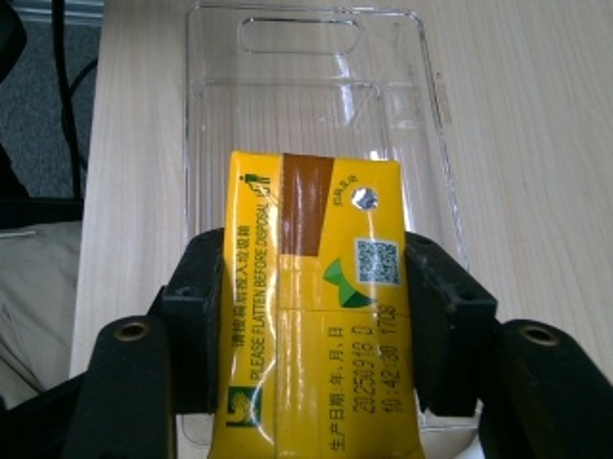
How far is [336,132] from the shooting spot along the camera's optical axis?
0.34 m

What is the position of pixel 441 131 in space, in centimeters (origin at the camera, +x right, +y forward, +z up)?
(10.8, 34.9, 8.0)

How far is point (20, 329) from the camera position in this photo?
1.065ft

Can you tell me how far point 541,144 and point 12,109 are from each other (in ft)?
3.55

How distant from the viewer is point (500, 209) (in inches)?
13.48

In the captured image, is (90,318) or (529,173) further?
(529,173)

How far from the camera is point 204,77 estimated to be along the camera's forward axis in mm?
333

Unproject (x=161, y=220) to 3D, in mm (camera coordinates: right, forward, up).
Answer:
(-104, 289, 6)

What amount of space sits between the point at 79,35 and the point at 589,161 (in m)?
1.17

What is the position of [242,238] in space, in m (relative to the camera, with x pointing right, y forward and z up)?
(-0.012, 0.078, -0.002)

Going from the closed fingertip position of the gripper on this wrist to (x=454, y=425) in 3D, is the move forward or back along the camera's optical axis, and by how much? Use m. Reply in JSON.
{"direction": "forward", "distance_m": 0.170}

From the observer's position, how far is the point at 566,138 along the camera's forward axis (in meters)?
0.38

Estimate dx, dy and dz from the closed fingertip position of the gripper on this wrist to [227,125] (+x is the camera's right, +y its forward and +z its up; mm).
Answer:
(-61, 211, 91)

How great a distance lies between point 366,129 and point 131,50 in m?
0.20

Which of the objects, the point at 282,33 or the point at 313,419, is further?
the point at 282,33

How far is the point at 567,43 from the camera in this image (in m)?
0.41

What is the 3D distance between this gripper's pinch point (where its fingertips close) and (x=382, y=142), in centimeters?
25.2

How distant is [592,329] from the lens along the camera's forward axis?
32.3 centimetres

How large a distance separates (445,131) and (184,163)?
215mm

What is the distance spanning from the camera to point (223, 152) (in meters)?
0.32

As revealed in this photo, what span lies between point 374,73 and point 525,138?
0.455ft

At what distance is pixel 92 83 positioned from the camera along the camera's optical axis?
1.00 m

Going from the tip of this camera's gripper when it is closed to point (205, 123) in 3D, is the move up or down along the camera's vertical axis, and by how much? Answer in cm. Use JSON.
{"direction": "up", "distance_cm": 9.2}

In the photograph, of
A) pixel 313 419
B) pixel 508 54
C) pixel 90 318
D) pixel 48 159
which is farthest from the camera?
pixel 48 159

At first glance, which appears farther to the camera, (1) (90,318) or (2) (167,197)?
(2) (167,197)

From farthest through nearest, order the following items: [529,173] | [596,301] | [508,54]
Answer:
[508,54] > [529,173] > [596,301]

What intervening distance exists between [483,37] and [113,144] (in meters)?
0.34
